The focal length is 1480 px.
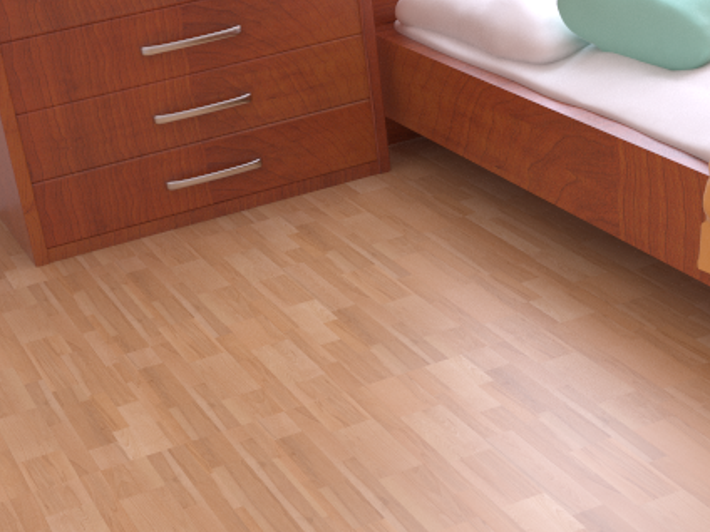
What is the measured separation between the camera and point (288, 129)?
319 cm

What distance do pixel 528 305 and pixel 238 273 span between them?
0.61 metres

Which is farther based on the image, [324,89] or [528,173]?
[324,89]

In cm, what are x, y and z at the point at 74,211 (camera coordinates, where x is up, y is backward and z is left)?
(11, -305, 57)

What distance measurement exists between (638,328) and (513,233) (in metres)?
0.50

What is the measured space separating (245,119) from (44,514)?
1.23 m

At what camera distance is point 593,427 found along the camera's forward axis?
2182 mm

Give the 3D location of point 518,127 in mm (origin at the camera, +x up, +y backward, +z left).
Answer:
(259, -2814, -307)

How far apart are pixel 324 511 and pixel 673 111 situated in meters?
0.94

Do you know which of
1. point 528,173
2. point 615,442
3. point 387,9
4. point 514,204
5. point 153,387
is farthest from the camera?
point 387,9

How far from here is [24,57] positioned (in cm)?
291

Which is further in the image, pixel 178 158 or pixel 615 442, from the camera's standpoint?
pixel 178 158

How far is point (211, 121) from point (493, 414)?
3.71 ft

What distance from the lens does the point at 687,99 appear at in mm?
2520

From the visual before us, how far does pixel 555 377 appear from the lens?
2339 mm

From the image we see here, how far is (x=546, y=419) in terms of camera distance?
2222 mm

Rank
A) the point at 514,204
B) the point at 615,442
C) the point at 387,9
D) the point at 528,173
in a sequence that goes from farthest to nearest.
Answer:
the point at 387,9
the point at 514,204
the point at 528,173
the point at 615,442

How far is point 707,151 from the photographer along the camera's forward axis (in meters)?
2.33

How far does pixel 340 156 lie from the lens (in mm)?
3266

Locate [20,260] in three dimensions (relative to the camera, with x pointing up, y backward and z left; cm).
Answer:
(1, -310, 70)

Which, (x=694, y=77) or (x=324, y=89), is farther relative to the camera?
(x=324, y=89)

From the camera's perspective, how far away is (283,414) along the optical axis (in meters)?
2.34

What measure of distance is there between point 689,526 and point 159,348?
1.06 meters
